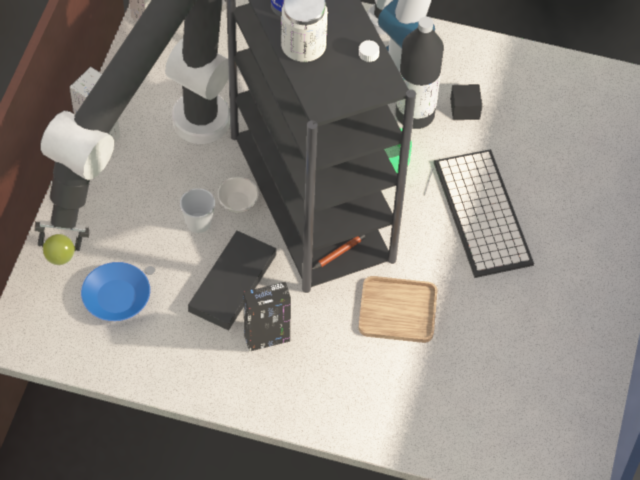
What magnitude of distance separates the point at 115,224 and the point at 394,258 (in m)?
0.592

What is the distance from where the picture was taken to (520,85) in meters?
3.862

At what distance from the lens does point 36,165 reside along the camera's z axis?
386.2 centimetres

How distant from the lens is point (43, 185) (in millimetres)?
3952

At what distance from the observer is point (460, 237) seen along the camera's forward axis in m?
3.632

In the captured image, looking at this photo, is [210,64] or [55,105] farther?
[55,105]

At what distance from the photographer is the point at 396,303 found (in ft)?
11.631

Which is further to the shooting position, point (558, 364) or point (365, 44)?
point (558, 364)

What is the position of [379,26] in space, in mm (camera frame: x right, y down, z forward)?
(130, -465, 3761)

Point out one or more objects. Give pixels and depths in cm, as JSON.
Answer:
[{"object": "plate", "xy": [115, 291], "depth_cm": 354.3}, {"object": "bottle", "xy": [421, 72], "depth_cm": 362.1}]

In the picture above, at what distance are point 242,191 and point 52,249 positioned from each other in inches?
18.11

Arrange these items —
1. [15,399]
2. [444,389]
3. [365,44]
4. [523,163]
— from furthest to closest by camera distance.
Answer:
[15,399], [523,163], [444,389], [365,44]

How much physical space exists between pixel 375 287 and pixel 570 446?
1.700 ft

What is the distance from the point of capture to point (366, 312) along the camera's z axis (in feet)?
11.587

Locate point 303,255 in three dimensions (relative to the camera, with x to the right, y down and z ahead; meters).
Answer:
(-0.033, 0.031, 3.444)

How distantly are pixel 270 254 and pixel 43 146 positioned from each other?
538mm

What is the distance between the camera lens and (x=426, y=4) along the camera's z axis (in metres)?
3.665

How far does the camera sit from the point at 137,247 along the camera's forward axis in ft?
11.831
